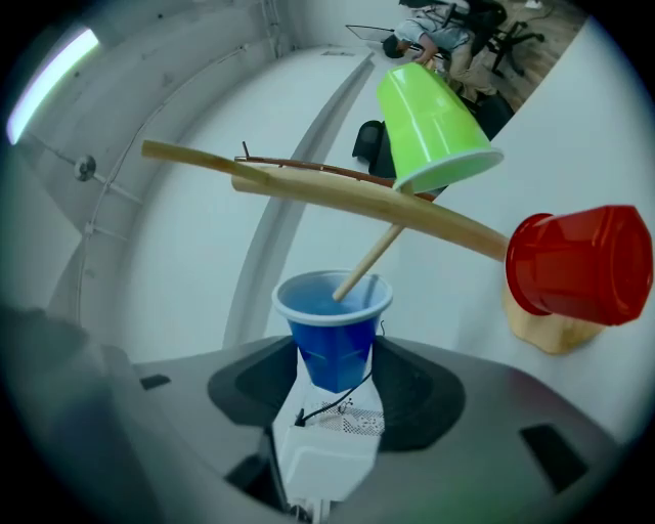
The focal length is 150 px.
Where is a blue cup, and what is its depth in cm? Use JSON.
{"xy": [335, 329], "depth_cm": 6.7}
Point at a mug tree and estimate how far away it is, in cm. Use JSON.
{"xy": [359, 199], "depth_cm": 8.6}
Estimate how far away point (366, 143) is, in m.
0.92
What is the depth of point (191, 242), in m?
0.77
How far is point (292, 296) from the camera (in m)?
0.09
